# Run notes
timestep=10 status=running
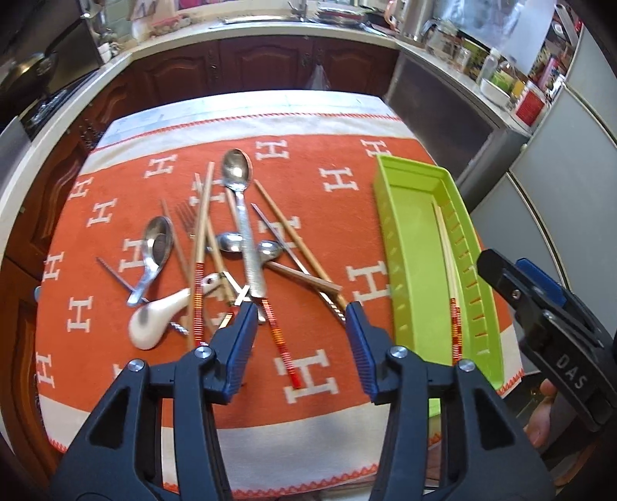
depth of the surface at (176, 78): 665 mm
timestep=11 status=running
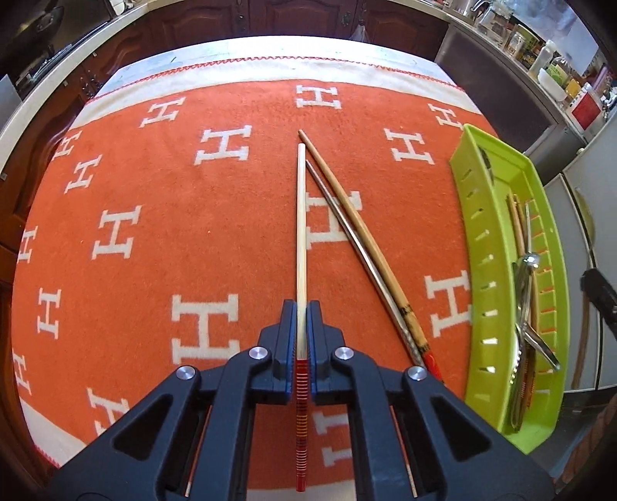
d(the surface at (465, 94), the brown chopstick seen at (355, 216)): 372 mm
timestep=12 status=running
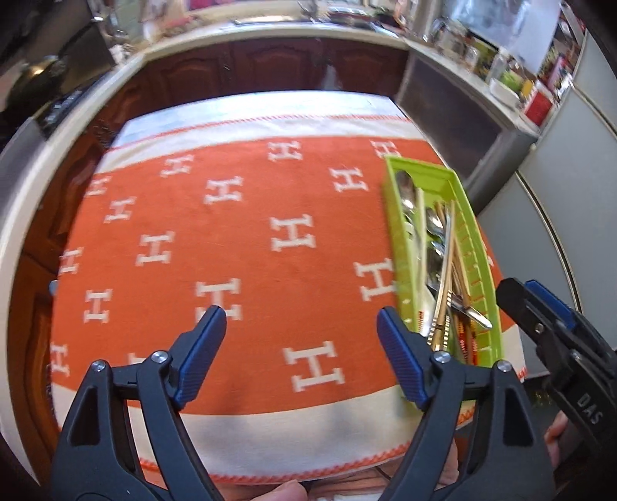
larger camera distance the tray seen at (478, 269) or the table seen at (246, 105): the table
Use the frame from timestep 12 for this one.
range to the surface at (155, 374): 60 mm
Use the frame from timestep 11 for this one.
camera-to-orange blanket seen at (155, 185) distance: 165 mm
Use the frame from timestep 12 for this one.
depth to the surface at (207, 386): 183 mm
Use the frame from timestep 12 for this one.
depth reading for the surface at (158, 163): 329 mm
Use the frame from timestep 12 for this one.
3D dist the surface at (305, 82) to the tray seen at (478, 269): 952 mm
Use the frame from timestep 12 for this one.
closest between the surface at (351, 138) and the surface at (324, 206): the surface at (324, 206)
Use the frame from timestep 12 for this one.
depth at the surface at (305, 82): 836 mm
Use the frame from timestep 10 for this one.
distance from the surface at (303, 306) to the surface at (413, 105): 927 mm
